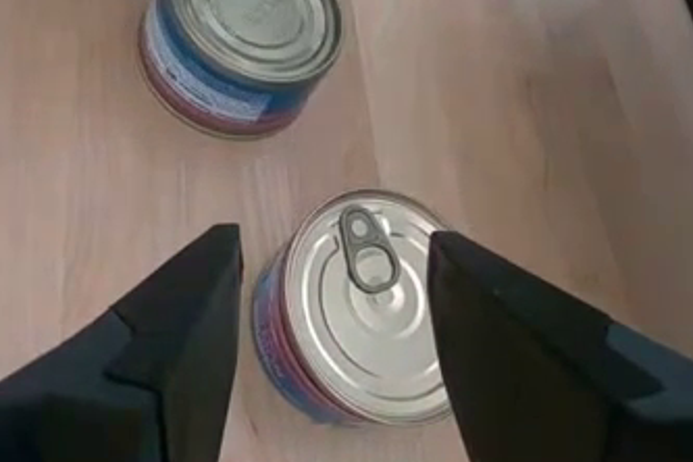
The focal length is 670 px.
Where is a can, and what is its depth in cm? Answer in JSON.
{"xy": [342, 319], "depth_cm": 23.5}
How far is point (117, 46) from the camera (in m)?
0.294
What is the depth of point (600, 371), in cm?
6.3
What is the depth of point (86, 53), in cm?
28.6
